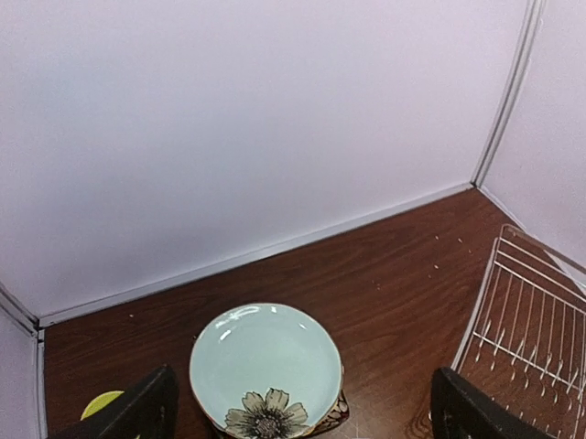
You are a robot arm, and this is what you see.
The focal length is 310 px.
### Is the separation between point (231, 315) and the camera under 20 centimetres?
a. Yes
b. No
b. No

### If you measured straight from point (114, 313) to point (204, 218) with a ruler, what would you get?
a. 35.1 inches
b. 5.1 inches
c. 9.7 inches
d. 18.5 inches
c. 9.7 inches

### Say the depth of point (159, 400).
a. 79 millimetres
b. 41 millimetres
a. 79 millimetres

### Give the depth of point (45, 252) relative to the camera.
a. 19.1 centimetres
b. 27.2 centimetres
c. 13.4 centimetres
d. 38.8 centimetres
d. 38.8 centimetres

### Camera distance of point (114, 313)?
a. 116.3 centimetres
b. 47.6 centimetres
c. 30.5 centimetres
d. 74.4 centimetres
b. 47.6 centimetres

